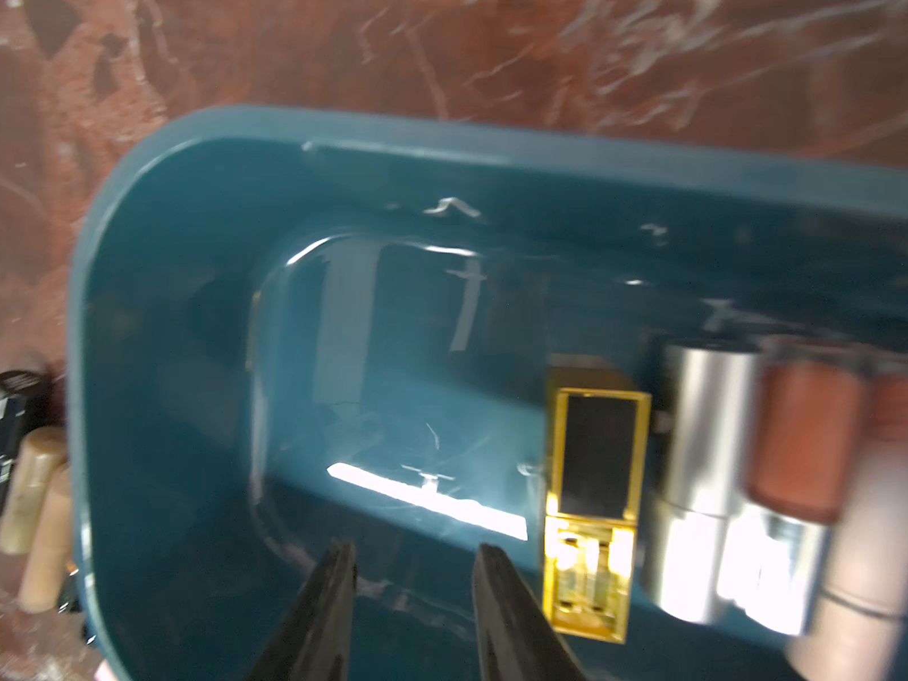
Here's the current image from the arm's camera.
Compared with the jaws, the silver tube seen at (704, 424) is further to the right in the image.
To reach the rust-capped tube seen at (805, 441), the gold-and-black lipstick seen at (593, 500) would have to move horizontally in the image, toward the right.
